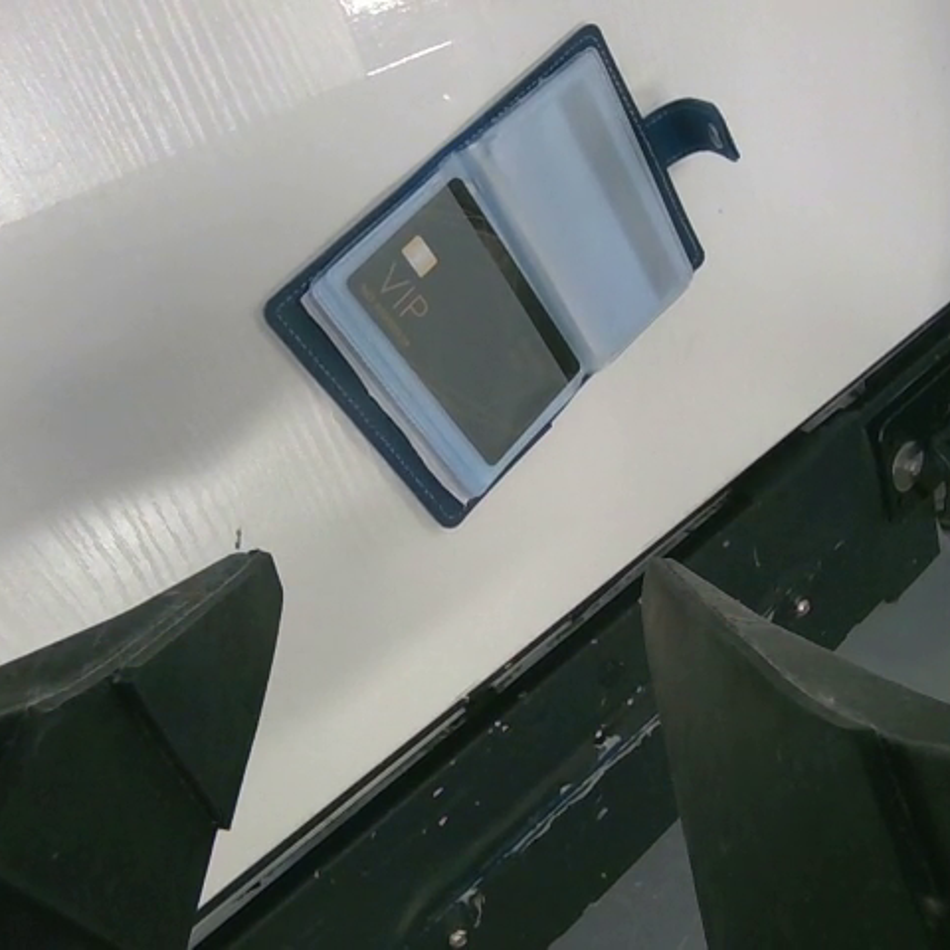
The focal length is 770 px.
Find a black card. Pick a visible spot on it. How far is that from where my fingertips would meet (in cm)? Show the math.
Where the fingertips would meet: pixel (453, 565), depth ≈ 15.0 cm
Black card: pixel (444, 287), depth ≈ 25.6 cm
Forward = object depth - fingertip depth = 25.6 - 15.0 = 10.6 cm
Right of the fingertips ≈ -0.6 cm
Down from the fingertips ≈ -8.0 cm
Total distance = √(forward² + right² + down²) = √(10.6² + (-0.6)² + (-8.0)²) = 13.3 cm
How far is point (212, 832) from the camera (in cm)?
11.6
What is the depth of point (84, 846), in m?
0.079
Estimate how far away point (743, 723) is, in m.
0.090
